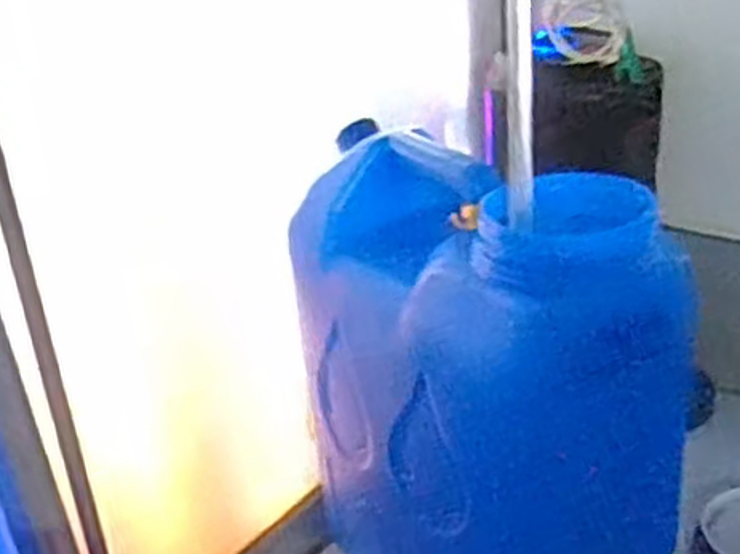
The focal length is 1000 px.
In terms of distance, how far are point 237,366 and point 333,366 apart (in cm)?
13.0

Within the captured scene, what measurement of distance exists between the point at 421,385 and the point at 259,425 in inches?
8.87

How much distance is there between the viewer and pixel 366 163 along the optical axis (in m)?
0.78

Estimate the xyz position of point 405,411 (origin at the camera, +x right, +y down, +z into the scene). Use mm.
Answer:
(26, 99, 731)

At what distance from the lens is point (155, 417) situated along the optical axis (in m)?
0.83

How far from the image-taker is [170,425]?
0.84 meters

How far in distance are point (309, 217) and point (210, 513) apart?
0.27 metres

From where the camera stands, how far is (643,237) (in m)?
0.65

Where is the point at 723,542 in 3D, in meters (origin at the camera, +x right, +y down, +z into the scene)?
(0.298, 0.225, 0.821)

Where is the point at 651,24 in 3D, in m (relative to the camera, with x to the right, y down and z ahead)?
(0.285, -0.254, 1.010)

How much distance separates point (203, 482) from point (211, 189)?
24.8 centimetres

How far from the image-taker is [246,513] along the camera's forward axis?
0.87 m

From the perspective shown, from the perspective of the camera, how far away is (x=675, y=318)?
2.192 feet

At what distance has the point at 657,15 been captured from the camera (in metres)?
1.00

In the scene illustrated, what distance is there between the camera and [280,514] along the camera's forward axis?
35.10 inches

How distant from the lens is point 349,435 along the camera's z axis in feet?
2.63

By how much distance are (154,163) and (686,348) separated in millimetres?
434
